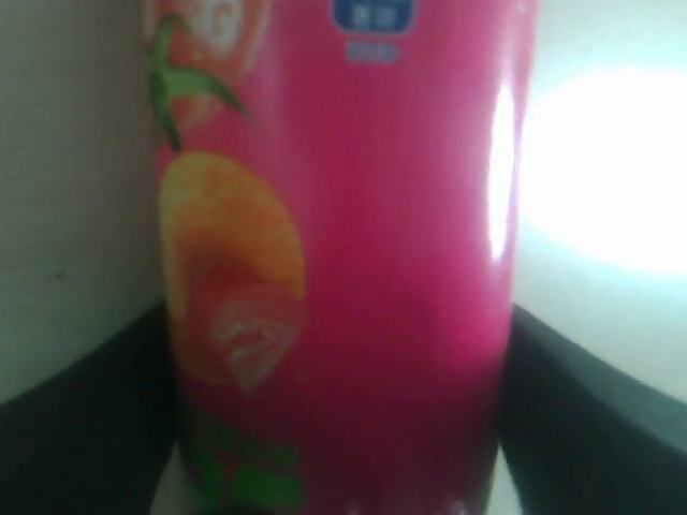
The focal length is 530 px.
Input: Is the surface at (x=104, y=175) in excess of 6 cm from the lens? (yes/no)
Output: Yes.
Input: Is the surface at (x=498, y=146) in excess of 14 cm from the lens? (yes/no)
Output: No.
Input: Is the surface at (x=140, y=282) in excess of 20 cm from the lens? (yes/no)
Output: No.
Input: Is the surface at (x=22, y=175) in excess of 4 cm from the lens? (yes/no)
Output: Yes.
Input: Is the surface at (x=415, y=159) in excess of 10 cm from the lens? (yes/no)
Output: No.
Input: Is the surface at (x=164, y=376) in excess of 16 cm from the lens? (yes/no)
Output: No.
